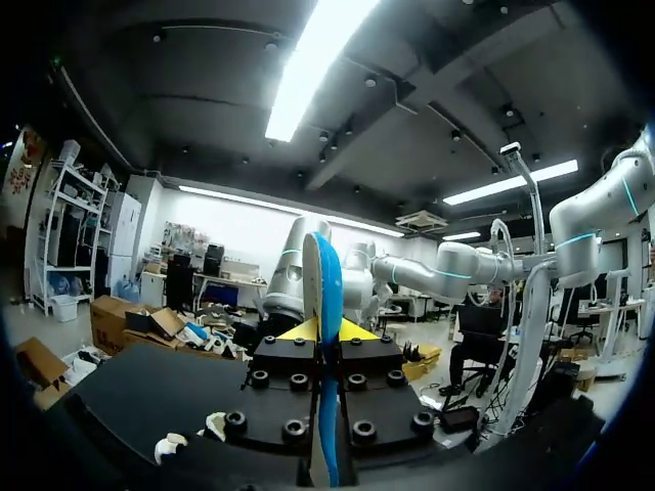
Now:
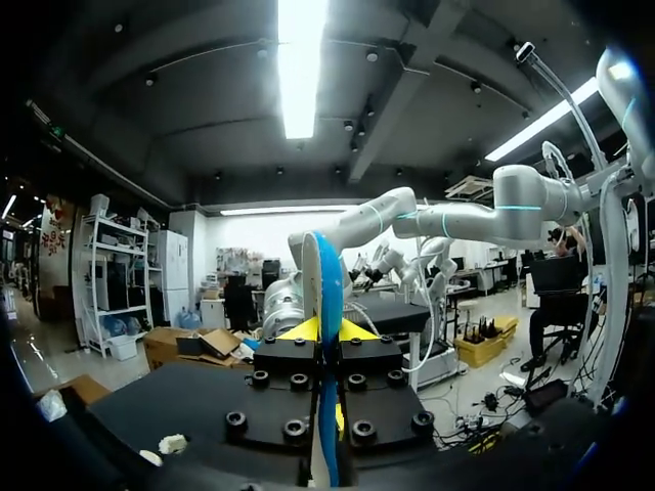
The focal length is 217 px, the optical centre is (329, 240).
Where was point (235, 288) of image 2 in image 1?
[179, 267]
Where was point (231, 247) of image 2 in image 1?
[180, 223]
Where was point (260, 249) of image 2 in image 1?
[207, 232]
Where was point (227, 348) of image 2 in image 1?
[173, 329]
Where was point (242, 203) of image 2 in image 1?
[201, 182]
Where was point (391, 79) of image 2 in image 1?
[380, 108]
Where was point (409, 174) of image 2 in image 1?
[367, 194]
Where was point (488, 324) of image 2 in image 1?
[412, 349]
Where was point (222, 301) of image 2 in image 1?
[163, 277]
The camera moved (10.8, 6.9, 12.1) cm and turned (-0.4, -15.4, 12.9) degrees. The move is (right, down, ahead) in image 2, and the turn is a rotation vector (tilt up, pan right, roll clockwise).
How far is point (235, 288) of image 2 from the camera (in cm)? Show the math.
Match in image 1: (179, 267)
Lens distortion: too large to triangulate
Depth by eye ≈ 333.4 cm
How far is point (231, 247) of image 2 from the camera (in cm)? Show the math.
Match in image 1: (180, 223)
Lens distortion: too large to triangulate
Depth by eye ≈ 475.1 cm
